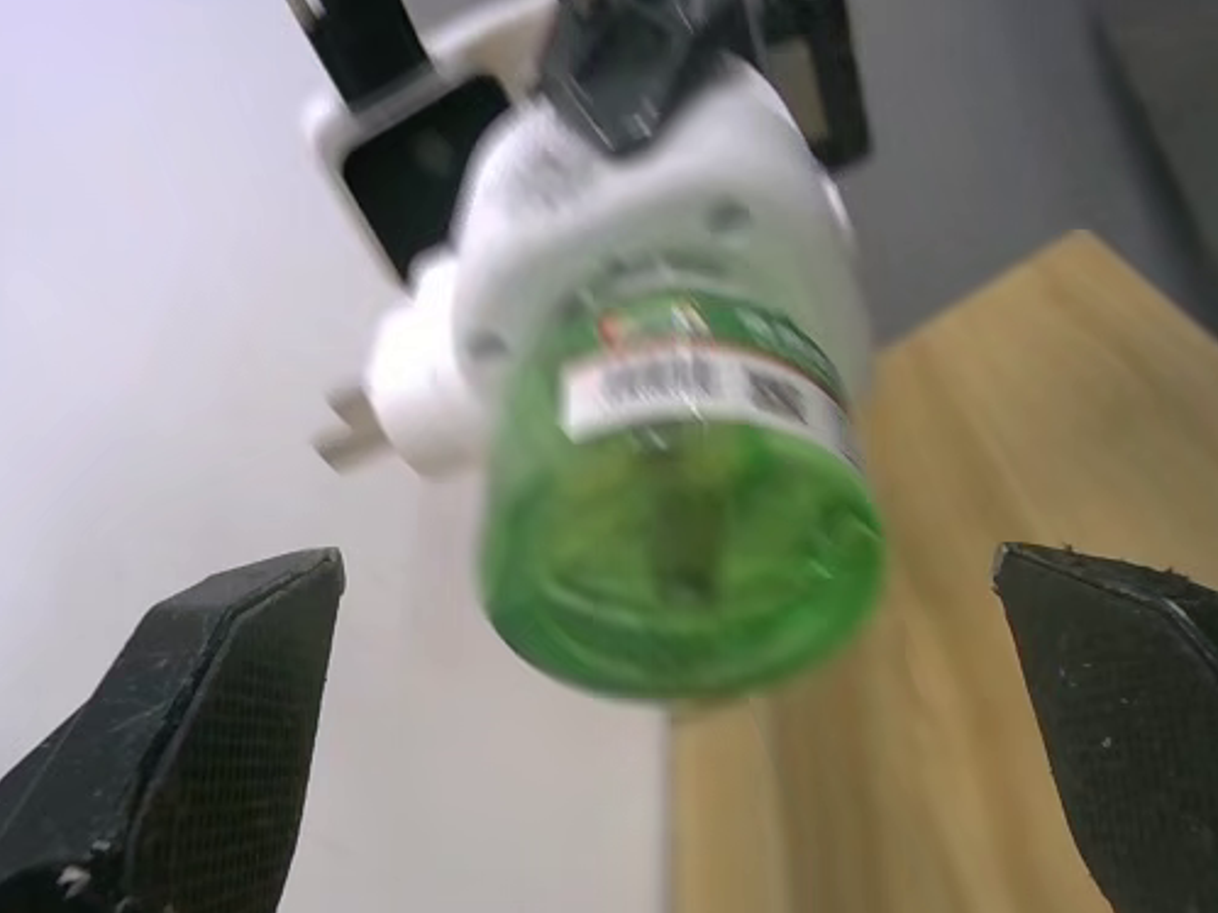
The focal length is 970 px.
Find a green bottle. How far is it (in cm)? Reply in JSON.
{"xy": [633, 428], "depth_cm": 9.3}
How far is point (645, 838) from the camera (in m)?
0.39
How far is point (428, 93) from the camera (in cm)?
19.8
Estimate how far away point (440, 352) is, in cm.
14.0
